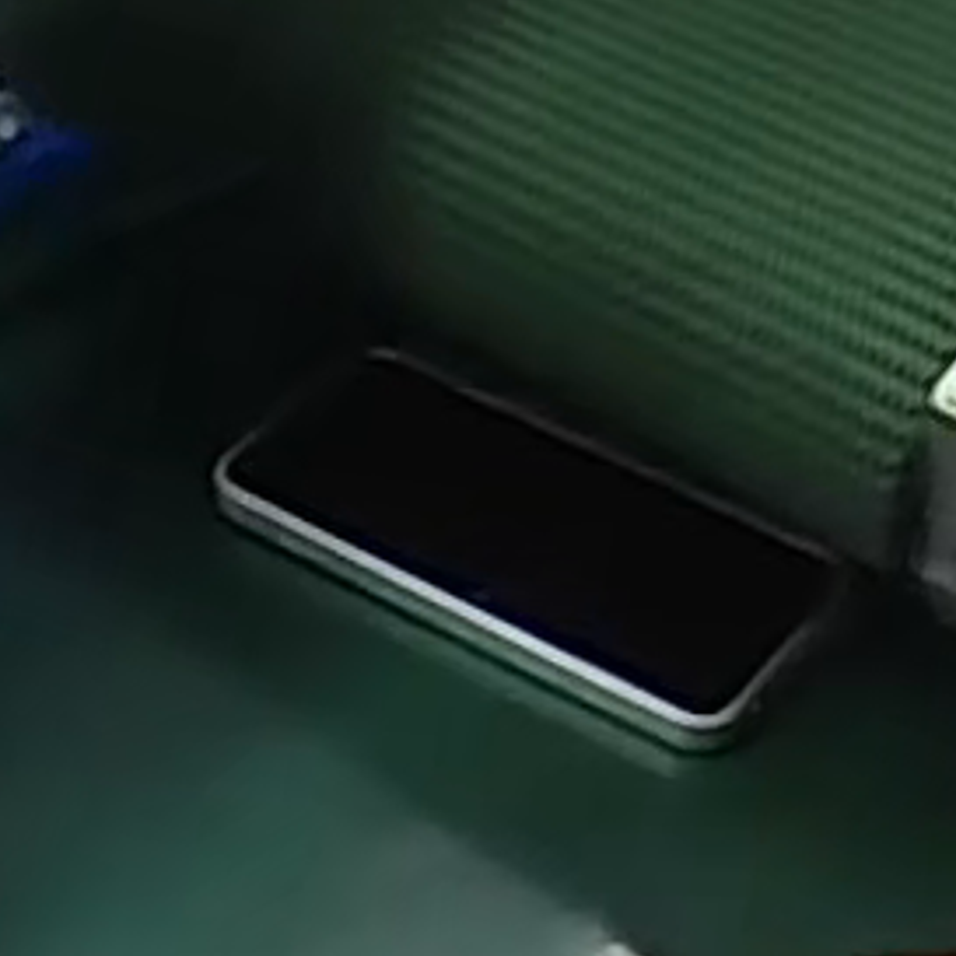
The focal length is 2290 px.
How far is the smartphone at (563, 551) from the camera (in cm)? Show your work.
Opposite edges: (257, 424), (781, 672)
True span across the line of sight ≈ 15.8 cm
Apparent span = √((781 − 257)² + (672 − 424)²) = 580 px
Depth = focal length × true span / apparent span = 2290 × 15.8 / 580 = 62.4 cm
